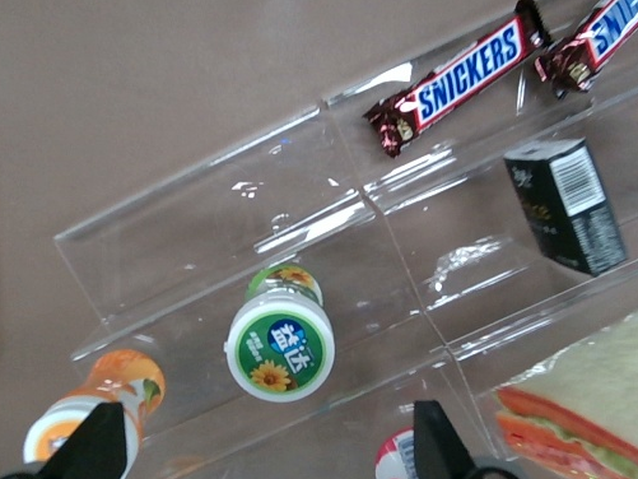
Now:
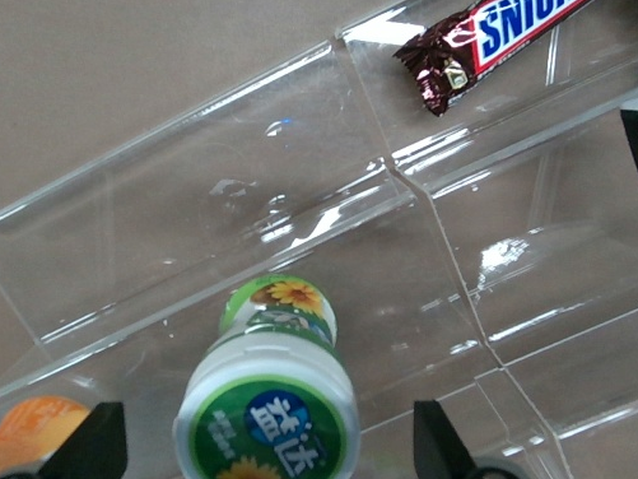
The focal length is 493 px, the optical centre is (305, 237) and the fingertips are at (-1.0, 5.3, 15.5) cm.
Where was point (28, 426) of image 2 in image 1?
[116, 365]
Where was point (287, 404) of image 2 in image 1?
[292, 327]
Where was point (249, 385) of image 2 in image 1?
[270, 317]
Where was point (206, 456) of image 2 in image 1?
[245, 360]
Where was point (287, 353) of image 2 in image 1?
[291, 300]
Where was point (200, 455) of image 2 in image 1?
[241, 359]
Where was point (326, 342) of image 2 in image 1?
[314, 300]
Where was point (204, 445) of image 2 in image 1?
[244, 353]
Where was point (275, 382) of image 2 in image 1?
[285, 315]
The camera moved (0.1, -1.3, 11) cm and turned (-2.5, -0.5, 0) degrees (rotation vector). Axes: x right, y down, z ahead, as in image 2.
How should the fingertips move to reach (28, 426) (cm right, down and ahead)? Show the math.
Same point in image 1: (116, 365)
Lens distortion: small
Corrected for the turn = (116, 365) rotated by (2.5, 0.5, 0) degrees = (123, 342)
Shift in x = 123 − 28 = 95 px
Pixels from centre = 123 − 305 = -182 px
Depth = (focal length × move right − pixels from centre × move ahead) ÷ shift = (493 × 0.1 − (-182) × 11) ÷ 95 = (49.3 − (-2002)) ÷ 95 = 2051.3 ÷ 95 = 21.6 cm
Right of the camera ≈ -12.3 cm
Down from the camera ≈ 8.4 cm
From the fingertips = (right, down, depth) − fingertips = (-12.3, 8.4, 21.6) − (-1.0, 5.3, 15.5) = (-11.3, 3.1, 6.1) cm
If I closed now, would that point be between the fingertips? no
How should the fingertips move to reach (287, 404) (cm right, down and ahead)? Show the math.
Same point in image 1: (292, 327)
Lens distortion: small
Corrected for the turn = (292, 327) rotated by (2.5, 0.5, 0) degrees = (296, 305)
Shift in y = 305 − 404 = -99 px
Pixels from centre = 305 − 237 = 68 px
Depth = (focal length × move down − pixels from centre × move ahead) ÷ shift = (493 × (-1.3) − 68 × 11) ÷ (-99) = (-640.9 − 748) ÷ (-99) = -1388.9 ÷ (-99) = 14.0 cm
Right of the camera = (x − centre x) × depth ÷ focal length = (287 − 305) × 14.0 ÷ 493 = -0.5 cm
Down from the camera = (y − centre y) × depth ÷ focal length = (404 − 237) × 14.0 ÷ 493 = 4.7 cm
From the fingertips = (right, down, depth) − fingertips = (-0.5, 4.7, 14.0) − (-1.0, 5.3, 15.5) = (0.5, -0.6, -1.5) cm
If I closed now, would that point be between the fingertips? yes
